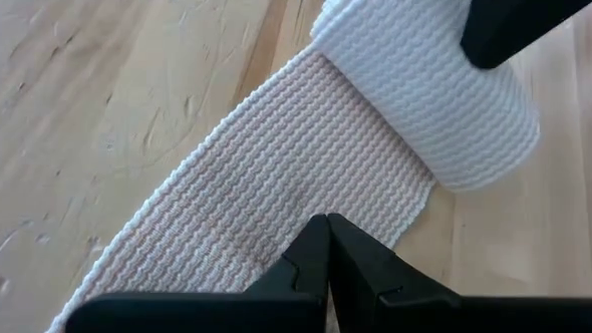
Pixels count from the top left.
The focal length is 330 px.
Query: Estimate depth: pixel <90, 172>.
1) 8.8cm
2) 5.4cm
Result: 1
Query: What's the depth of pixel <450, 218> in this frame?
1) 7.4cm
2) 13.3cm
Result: 2
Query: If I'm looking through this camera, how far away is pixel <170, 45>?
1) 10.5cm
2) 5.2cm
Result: 1
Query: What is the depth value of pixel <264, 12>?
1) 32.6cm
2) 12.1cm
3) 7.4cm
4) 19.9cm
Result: 2
